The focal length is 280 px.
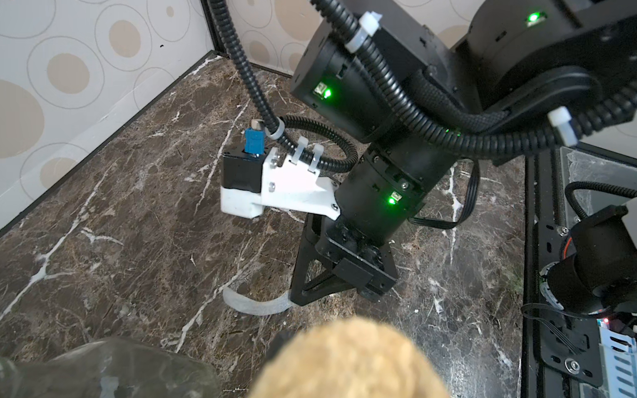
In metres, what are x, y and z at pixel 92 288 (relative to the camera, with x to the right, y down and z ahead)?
(-0.291, 0.107, 0.386)

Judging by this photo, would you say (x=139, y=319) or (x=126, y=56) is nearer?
(x=139, y=319)

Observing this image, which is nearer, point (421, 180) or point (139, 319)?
point (421, 180)

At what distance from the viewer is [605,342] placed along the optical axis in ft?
1.107

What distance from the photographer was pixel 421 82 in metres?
0.138

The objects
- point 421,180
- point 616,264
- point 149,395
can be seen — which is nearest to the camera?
point 149,395

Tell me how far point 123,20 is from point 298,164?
1.684 feet

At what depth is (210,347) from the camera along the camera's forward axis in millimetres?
348

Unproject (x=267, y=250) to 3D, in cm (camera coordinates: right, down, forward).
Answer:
(-7.1, 6.8, 40.9)

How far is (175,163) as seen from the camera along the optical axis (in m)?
0.492

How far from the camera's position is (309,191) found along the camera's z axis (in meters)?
0.219

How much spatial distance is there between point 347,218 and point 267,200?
61 mm

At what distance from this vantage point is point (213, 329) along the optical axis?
14.09 inches

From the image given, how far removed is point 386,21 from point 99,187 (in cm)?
51.1

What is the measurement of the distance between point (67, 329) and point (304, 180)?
0.360 meters

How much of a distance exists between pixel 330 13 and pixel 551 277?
0.422 meters

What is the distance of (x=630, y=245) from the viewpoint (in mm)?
249

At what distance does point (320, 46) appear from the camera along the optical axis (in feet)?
0.456

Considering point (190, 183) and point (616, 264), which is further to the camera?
point (190, 183)

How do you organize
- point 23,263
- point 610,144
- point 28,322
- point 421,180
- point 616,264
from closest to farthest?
point 421,180 → point 616,264 → point 28,322 → point 23,263 → point 610,144

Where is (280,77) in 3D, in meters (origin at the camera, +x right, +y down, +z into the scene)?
(-0.082, -0.252, 0.614)

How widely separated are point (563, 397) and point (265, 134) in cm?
42.3

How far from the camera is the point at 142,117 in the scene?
549mm
